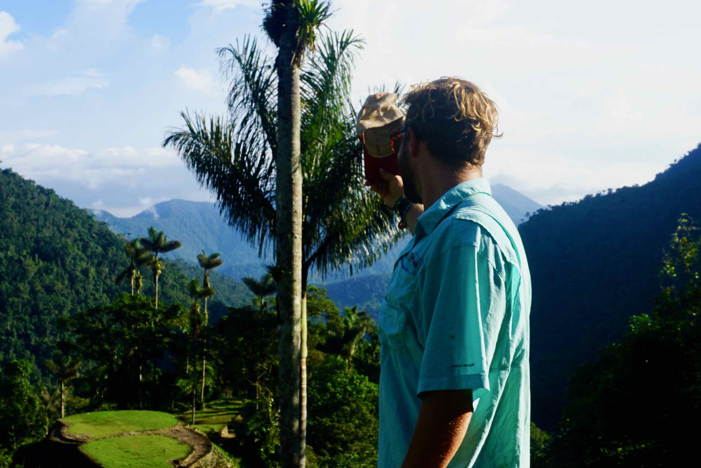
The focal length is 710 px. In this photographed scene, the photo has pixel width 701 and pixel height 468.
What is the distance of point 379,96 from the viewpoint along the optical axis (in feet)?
8.15

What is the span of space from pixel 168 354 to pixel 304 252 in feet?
102

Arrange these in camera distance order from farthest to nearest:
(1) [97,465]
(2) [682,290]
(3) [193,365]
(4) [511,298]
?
(3) [193,365], (2) [682,290], (1) [97,465], (4) [511,298]

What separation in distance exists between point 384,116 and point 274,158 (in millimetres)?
7393

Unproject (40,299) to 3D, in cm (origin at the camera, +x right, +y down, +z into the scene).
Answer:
(-3127, 658, 6940)

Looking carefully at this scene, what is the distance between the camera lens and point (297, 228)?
8.70m

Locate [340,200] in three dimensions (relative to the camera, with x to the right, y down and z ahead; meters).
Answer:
(-0.15, -0.48, 9.78)

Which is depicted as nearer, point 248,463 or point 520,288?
point 520,288

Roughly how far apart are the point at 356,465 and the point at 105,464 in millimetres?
5754

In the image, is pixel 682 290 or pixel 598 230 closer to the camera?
pixel 682 290

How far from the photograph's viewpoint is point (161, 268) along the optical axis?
51441mm

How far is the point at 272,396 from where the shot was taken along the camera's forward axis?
79.1 feet

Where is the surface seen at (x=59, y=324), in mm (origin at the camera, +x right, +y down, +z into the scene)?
(-14400, 4463, 34170)

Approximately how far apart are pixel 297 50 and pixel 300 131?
3.33 feet

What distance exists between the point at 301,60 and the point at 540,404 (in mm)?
35394

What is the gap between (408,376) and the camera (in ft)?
6.29

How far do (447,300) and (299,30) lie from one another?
731 cm

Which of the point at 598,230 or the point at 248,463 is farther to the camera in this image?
the point at 598,230

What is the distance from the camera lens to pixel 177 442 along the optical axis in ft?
54.5

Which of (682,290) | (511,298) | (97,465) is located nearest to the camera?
(511,298)

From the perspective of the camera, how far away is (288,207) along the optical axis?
8.68 metres

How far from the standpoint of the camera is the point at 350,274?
9575 millimetres

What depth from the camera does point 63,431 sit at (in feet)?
53.7
